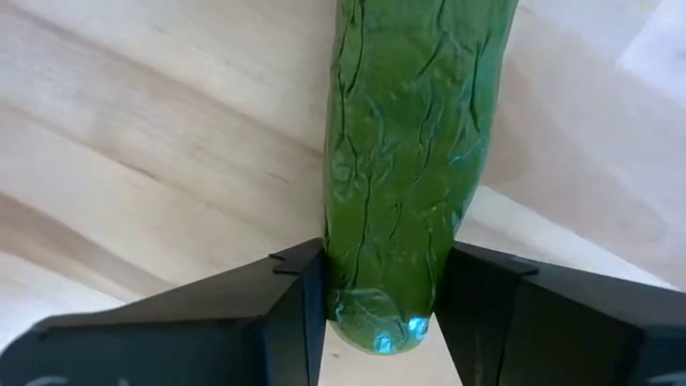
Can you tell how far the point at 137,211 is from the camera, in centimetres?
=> Roughly 11.0 centimetres
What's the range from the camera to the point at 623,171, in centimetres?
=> Roughly 10.6 centimetres
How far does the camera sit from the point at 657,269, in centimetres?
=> Roughly 11.7 centimetres
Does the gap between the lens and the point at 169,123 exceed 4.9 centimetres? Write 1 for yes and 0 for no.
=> 1
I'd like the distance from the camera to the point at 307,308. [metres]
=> Roughly 0.068 metres
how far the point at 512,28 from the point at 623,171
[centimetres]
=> Roughly 5.7 centimetres
